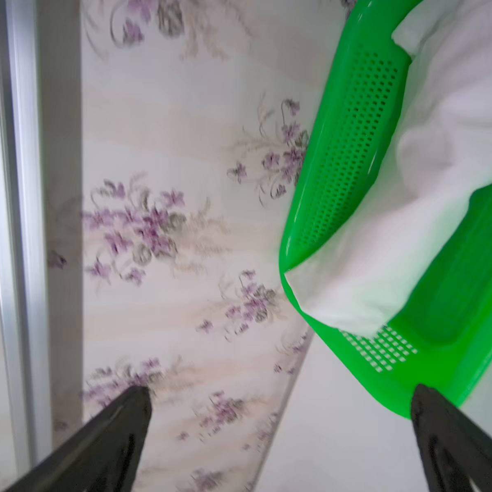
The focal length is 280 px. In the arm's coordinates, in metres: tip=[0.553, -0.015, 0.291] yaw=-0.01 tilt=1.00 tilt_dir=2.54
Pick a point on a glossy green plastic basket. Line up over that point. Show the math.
Glossy green plastic basket: at (348, 149)
Where the gripper would land: (475, 318)
Gap right in the image ≈ -0.142 m
Gap up in the image ≈ 0.169 m
Image right, in the arm's axes = (cos(yaw), sin(yaw)) = (cos(-0.01), sin(-0.01)) = (1.000, -0.010)
Image up, in the arm's axes = (-sin(yaw), cos(yaw)) = (0.010, 1.000)
Move = gap right × image right + gap up × image up = -0.142 × (1.000, -0.010) + 0.169 × (0.010, 1.000) = (-0.140, 0.170) m
Target = tip + move = (0.553, -0.015) + (-0.140, 0.170) = (0.413, 0.155) m
Distance to move = √((-0.140)² + 0.170²) = 0.220 m
Already lined up (within 0.02 m)? 0.220 ≥ 0.02, so no
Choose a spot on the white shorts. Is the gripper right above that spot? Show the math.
White shorts: at (475, 127)
Where the gripper would land: (475, 318)
Gap right in the image ≈ 0.004 m
Gap up in the image ≈ 0.137 m
Image right, in the arm's axes = (cos(yaw), sin(yaw)) = (cos(-0.01), sin(-0.01)) = (1.000, -0.010)
Image up, in the arm's axes = (-sin(yaw), cos(yaw)) = (0.010, 1.000)
Move = gap right × image right + gap up × image up = 0.004 × (1.000, -0.010) + 0.137 × (0.010, 1.000) = (0.005, 0.137) m
Target = tip + move = (0.553, -0.015) + (0.005, 0.137) = (0.558, 0.122) m
Distance to move = √(0.005² + 0.137²) = 0.137 m
Lined up (within 0.02 m)? 0.137 ≥ 0.02, so no
